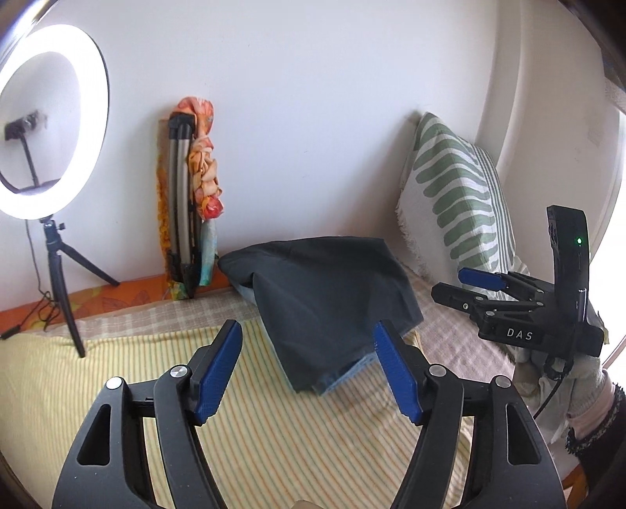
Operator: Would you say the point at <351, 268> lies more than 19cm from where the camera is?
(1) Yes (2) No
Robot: 1
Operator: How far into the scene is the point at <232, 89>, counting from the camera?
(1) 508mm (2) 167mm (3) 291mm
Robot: 3
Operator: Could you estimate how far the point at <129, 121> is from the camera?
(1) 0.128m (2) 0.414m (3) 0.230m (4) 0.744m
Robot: 3
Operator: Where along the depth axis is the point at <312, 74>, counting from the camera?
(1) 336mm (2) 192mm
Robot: 1
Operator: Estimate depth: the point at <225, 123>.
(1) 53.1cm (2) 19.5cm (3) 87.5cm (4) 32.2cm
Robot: 4
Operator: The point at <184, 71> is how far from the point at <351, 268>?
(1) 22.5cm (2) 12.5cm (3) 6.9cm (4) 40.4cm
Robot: 4
